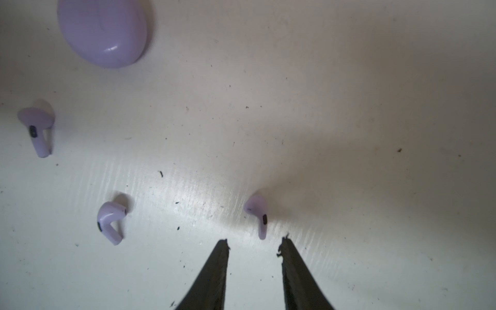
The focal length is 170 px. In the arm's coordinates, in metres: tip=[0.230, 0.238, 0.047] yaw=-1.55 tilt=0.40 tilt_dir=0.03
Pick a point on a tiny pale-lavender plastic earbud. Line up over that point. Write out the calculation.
Tiny pale-lavender plastic earbud: pixel (255, 206)
Going straight down, the gripper lands at: (252, 217)
Offset right in the picture: about 0.002 m
Offset up in the picture: about 0.011 m
Picture right, in the arm's axes = (cos(yaw), sin(yaw)) = (cos(-1.55), sin(-1.55)) = (0.021, -1.000)
Picture up, in the arm's axes = (-sin(yaw), cos(yaw)) = (1.000, 0.021)
Move = offset right * picture right + offset up * picture up = 0.002 * (0.021, -1.000) + 0.011 * (1.000, 0.021) = (0.011, -0.002) m
Target = tip + move = (0.230, 0.238) + (0.011, -0.002) = (0.241, 0.236) m
Distance to move = sqrt(0.011^2 + (-0.002)^2) = 0.011 m
Lined up to begin with (within 0.02 m)? 0.011 < 0.02, so yes
